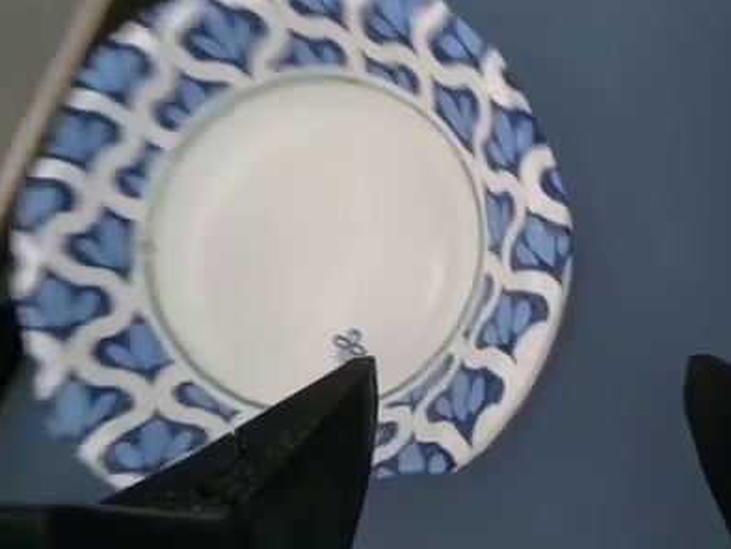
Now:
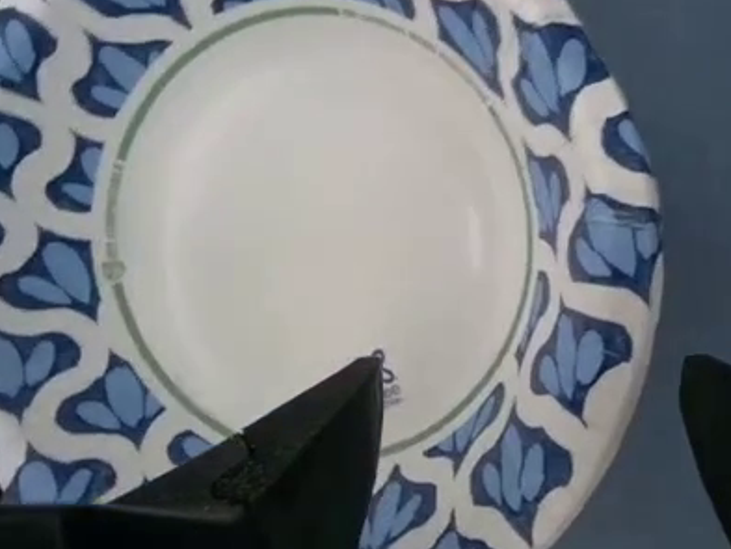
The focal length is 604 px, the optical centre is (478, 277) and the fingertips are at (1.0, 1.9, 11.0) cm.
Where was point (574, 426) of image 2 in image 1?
[507, 363]
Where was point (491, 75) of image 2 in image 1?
[468, 139]
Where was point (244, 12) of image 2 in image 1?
[294, 73]
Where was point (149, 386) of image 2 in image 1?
[161, 341]
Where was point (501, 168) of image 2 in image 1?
[464, 203]
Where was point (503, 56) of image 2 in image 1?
[478, 127]
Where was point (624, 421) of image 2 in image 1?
[542, 359]
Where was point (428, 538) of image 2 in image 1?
[394, 448]
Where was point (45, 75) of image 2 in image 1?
[139, 92]
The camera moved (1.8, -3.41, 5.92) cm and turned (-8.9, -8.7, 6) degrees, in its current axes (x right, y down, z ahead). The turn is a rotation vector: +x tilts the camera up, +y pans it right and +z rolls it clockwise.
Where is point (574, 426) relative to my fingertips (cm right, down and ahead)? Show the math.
Match in image 1: (507, 363)
Lens distortion: small
Without the rotation = (507, 363) rotated by (8.9, 8.7, -6) degrees = (604, 261)
Shift in y = 261 − 426 = -165 px
Pixels from centre = 261 − 277 = -16 px
Depth = (focal length × move down − pixels from centre × move ahead) / shift = (604 × (-3.41) − (-16) × 5.92) / (-165) = (-2059.64 − (-94.72)) / (-165) = -1964.92 / (-165) = 11.9 cm
Right of the camera = (x − centre x) × depth / focal length = (574 − 478) × 11.9 / 604 = 1.9 cm
Down from the camera = (y − centre y) × depth / focal length = (426 − 277) × 11.9 / 604 = 2.9 cm
Offset = (right, down, depth) − fingertips = (1.9, 2.9, 11.9) − (1.0, 1.9, 11.0) = (0.9, 1.0, 0.9) cm
Would the fingertips close on that exact spot? maybe
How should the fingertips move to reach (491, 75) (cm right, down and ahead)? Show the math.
Match in image 1: (468, 139)
Lens distortion: small
Without the rotation = (468, 139) rotated by (8.9, 8.7, -6) degrees = (542, 31)
Shift in x = 542 − 491 = 51 px
Pixels from centre = 542 − 478 = 64 px
Depth = (focal length × move right − pixels from centre × move ahead) / shift = (604 × 1.8 − 64 × 5.92) / 51 = (1087.2 − 378.88) / 51 = 708.32 / 51 = 13.9 cm
Right of the camera = (x − centre x) × depth / focal length = (491 − 478) × 13.9 / 604 = 0.3 cm
Down from the camera = (y − centre y) × depth / focal length = (75 − 277) × 13.9 / 604 = -4.6 cm
Offset = (right, down, depth) − fingertips = (0.3, -4.6, 13.9) − (1.0, 1.9, 11.0) = (-0.7, -6.5, 2.9) cm
Would the fingertips close on that exact spot? no
